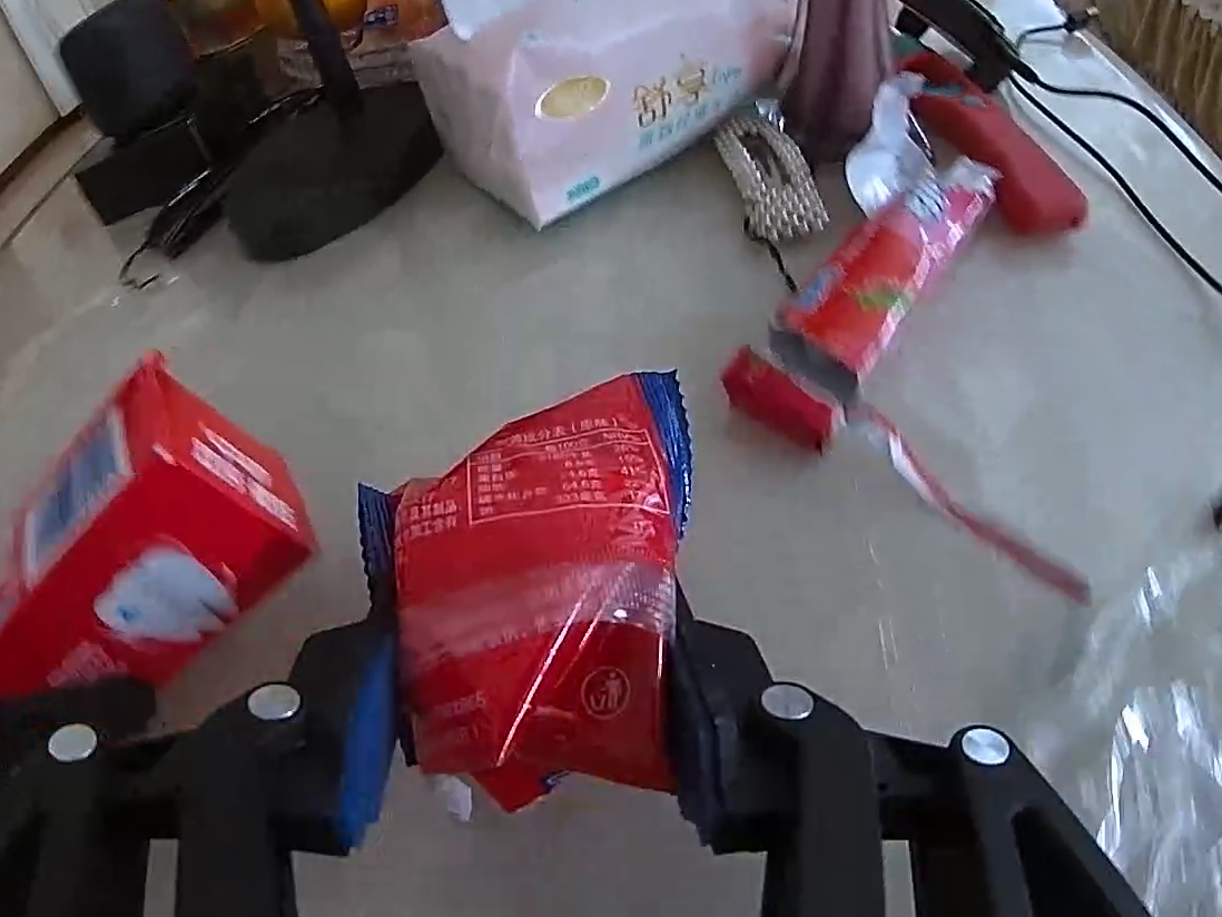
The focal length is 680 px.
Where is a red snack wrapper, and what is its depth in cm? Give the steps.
Position in the image: (533, 563)
Endpoints: (398, 613), (673, 580)
Size in pixels = sqrt((673 - 398)**2 + (613 - 580)**2) = 277 px
True size ~ 4.1 cm
Depth = focal length * true size / size in pixels = 680 * 4.1 / 277 = 10.1 cm
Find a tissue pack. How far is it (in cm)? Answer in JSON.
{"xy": [632, 56], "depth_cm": 20.4}
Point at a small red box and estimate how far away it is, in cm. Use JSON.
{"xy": [163, 523], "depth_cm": 10.7}
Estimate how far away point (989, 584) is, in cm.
12.1
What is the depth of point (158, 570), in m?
0.110
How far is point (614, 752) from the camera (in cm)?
8.6
